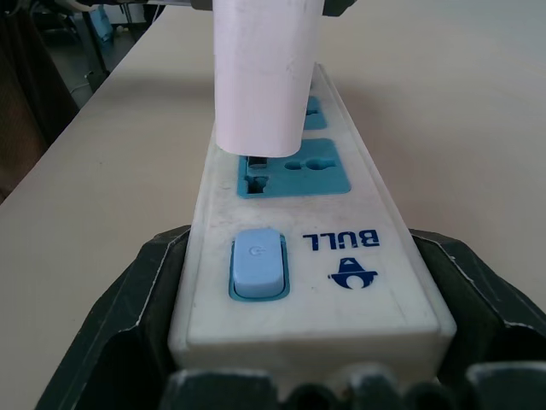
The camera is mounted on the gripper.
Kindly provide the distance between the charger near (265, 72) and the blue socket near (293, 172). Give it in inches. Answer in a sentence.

The distance from the charger near (265, 72) to the blue socket near (293, 172) is 1.3 in.

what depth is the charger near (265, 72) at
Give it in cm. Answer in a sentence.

The z-distance from the camera to the charger near (265, 72) is 7.4 cm.

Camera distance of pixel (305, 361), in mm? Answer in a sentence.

From where the picture was taken, pixel (305, 361) is about 65 mm away.

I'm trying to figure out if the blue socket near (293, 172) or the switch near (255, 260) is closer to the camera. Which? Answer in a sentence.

Of the blue socket near (293, 172) and the switch near (255, 260), the lower depth value goes to the switch.

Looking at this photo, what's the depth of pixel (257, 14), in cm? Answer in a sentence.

The camera is separated from pixel (257, 14) by 6.9 cm.

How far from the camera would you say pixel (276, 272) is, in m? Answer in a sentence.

Pixel (276, 272) has a depth from the camera of 0.071 m.

